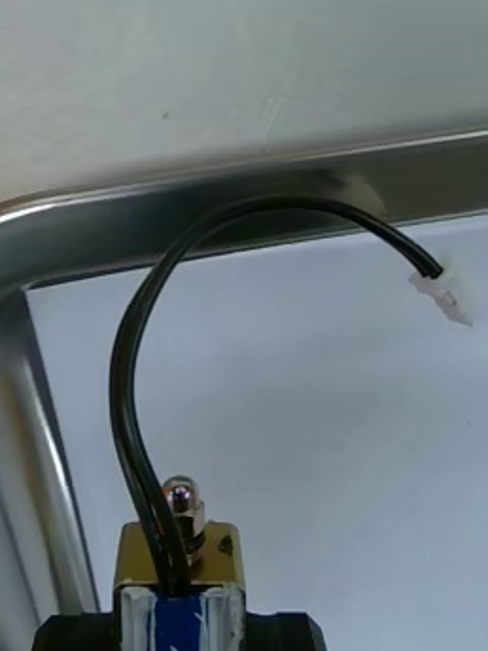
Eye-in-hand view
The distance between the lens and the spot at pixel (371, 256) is 0.15 m.
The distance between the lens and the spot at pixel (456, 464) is 0.17 m.
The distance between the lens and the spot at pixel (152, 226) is 0.11 m.
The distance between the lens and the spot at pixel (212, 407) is 0.15 m.
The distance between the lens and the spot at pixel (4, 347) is 0.13 m.
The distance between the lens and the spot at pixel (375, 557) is 0.18 m.
